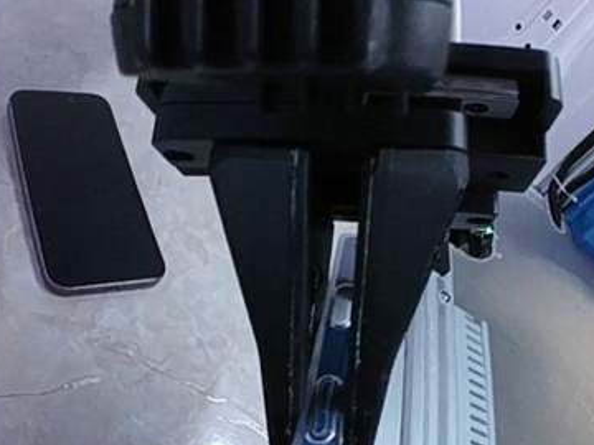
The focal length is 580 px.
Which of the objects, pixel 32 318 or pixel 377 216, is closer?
pixel 377 216

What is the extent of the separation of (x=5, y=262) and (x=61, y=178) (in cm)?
6.6

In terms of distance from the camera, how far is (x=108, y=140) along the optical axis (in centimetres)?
35.5

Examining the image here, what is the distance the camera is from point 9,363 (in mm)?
240

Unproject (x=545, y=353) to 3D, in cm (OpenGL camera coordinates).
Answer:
(23.2, -12.1, -50.2)

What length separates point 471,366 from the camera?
1.401 ft

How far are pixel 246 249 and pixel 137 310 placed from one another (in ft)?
0.640

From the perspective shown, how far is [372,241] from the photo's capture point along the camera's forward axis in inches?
4.66

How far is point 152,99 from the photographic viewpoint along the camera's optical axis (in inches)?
5.57

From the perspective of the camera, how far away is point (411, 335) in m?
0.413

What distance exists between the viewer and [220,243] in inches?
14.44

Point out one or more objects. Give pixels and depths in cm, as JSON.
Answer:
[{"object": "metal rail", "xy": [461, 398], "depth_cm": 39.8}]

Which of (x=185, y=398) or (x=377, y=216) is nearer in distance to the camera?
(x=377, y=216)

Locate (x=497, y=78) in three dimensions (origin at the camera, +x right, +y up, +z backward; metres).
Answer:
(0.045, 0.033, -0.124)

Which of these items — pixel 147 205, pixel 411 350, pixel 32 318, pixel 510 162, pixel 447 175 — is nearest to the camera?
pixel 447 175

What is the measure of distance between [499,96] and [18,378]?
9.02 inches

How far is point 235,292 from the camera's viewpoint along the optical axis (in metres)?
0.347

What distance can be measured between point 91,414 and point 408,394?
0.694 ft
